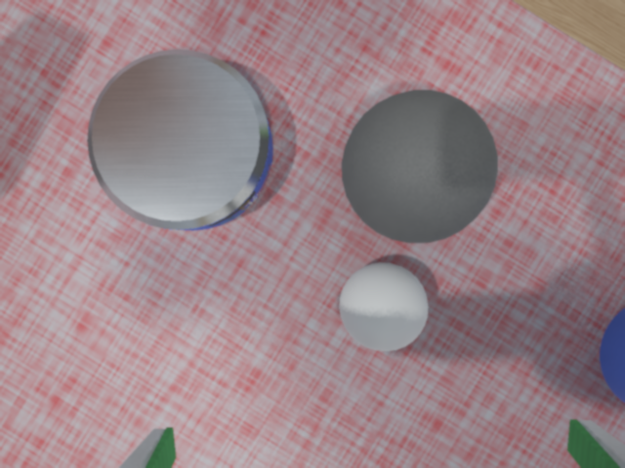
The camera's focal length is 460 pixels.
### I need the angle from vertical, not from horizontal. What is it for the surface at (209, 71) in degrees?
Around 90 degrees.

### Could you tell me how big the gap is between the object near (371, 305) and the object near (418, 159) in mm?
Around 13 millimetres.

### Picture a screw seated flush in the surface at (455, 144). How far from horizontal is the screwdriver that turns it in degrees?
Around 78 degrees.

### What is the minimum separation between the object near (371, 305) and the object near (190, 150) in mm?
Around 62 millimetres.

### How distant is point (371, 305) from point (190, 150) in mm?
Around 109 millimetres.

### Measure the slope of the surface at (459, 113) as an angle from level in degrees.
Around 38 degrees.

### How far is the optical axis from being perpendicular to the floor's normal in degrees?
Around 89 degrees.

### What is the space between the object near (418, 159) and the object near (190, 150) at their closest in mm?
Around 35 millimetres.

